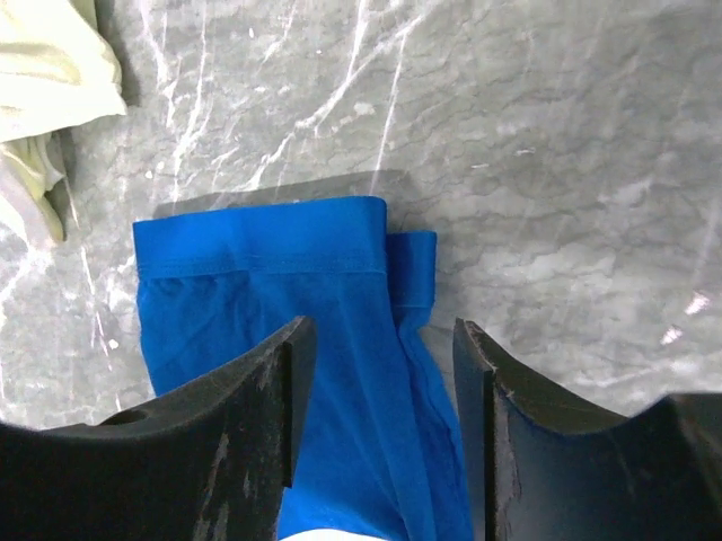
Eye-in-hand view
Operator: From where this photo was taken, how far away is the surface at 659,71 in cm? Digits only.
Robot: 14.6
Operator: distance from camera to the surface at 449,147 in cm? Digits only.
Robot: 18.5
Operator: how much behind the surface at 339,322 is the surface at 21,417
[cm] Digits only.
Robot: 20.2
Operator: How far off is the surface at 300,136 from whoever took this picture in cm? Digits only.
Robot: 21.6
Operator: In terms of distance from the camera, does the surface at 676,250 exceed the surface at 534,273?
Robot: no
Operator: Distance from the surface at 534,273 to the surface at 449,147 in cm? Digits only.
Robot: 5.8
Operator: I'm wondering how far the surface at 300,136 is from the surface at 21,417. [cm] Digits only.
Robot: 35.7
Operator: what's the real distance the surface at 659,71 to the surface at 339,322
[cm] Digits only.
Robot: 14.8
